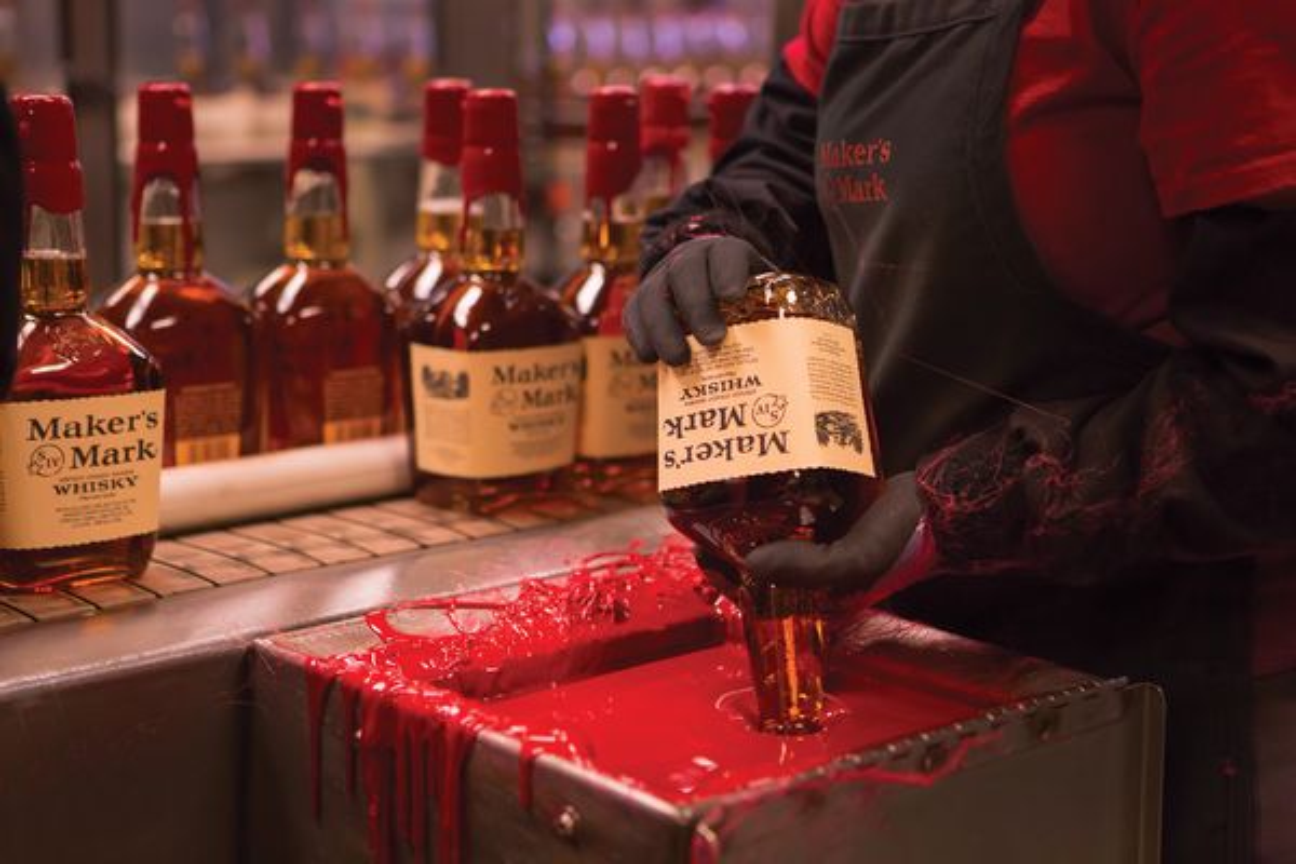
> So how long's the whisky bottle located at 772,463?
Roughly 0.25 meters.
> Test: the whisky bottle located at 772,463 width greater than 0.2 meters? Write 1 for yes and 0 for no.
0
